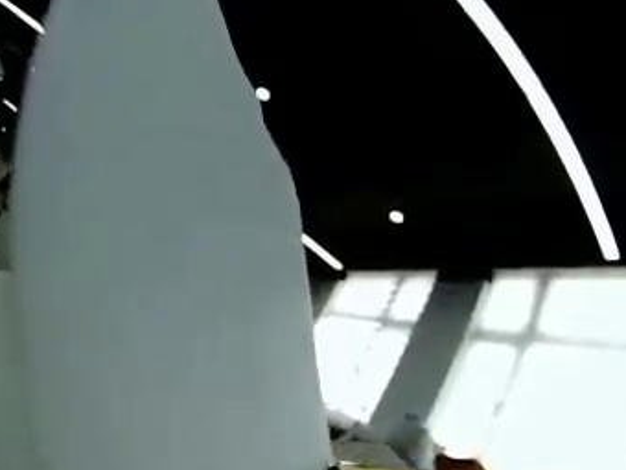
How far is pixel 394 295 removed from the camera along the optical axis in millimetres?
4256

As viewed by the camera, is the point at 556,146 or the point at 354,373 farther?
the point at 354,373

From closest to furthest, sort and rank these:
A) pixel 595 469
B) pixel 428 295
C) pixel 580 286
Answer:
pixel 595 469 → pixel 580 286 → pixel 428 295

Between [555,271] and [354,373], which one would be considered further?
[354,373]

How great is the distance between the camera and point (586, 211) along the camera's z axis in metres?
1.920

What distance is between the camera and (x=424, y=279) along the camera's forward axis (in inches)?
159.34

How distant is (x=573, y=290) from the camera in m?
2.531

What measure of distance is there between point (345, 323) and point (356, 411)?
1275mm

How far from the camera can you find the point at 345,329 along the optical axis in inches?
178.73

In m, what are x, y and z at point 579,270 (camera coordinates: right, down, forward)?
(2.119, 0.216, 2.563)

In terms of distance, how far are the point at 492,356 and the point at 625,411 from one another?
4.083 feet

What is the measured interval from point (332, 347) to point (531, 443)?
2.766m

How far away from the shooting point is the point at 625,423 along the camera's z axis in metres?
1.590

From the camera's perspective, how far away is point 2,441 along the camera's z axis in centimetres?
14.5

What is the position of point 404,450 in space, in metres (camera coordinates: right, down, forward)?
(0.609, 1.412, 2.235)

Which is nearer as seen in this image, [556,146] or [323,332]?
[556,146]

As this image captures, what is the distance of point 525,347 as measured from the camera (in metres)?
2.579

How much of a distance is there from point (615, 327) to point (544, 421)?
843mm

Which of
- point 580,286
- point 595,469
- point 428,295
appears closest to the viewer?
point 595,469

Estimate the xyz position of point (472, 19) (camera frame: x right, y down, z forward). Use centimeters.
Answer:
(71.8, -101.8, 148.8)

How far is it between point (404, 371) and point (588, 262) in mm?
1910

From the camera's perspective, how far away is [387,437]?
2579 mm

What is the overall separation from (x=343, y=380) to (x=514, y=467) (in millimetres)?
2206
